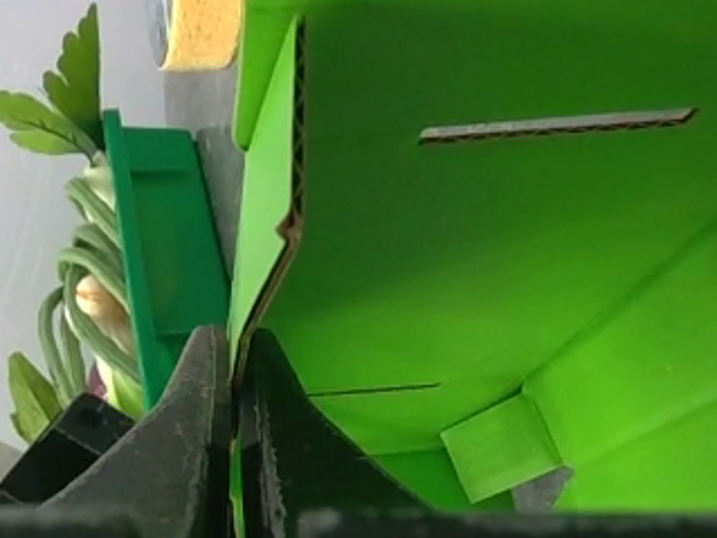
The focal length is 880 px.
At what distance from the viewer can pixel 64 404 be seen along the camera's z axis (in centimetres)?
53.5

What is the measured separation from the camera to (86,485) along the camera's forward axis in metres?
0.081

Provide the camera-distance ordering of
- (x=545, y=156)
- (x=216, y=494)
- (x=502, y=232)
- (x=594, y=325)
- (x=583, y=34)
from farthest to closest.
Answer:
(x=594, y=325) > (x=502, y=232) > (x=545, y=156) > (x=583, y=34) > (x=216, y=494)

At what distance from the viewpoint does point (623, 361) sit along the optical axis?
7.44 inches

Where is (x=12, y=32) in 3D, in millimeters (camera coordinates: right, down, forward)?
(-291, -199, 704)

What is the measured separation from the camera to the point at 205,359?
0.126m

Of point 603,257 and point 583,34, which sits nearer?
point 583,34

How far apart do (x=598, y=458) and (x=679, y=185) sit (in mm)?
73

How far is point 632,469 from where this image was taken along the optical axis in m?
0.189

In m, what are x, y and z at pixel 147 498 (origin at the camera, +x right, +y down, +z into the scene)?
(-0.019, 0.021, 0.079)

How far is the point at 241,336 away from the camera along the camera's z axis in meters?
0.127

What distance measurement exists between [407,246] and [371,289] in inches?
0.61

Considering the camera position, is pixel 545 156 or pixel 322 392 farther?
pixel 322 392

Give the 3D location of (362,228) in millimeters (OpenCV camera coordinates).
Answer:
(0, -7, 148)

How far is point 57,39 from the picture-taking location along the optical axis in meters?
0.718

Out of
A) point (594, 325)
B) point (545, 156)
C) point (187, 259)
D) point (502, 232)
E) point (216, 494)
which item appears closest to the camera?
point (216, 494)

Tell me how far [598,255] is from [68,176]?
0.636 meters

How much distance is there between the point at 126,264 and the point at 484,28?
412 millimetres

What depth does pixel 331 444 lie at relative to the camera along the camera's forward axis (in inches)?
3.77

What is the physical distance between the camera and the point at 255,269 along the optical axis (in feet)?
0.373

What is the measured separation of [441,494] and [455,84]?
163mm

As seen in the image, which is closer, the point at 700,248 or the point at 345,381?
the point at 700,248

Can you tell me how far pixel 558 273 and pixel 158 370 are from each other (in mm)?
326
